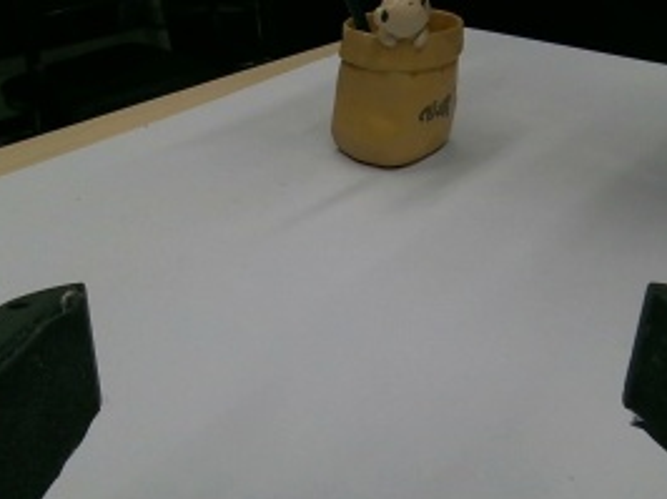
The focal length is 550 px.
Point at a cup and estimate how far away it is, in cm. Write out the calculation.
Pixel: (397, 89)
Endpoints: (336, 80), (456, 92)
Size in pixels = sqrt((456 - 336)^2 + (92 - 80)^2) = 121 px
Actual size: about 7.6 cm
Depth = focal length * actual size / size in pixels = 550 * 7.6 / 121 = 34.5 cm
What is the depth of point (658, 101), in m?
0.426
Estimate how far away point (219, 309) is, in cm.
24.8
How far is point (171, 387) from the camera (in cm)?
21.3
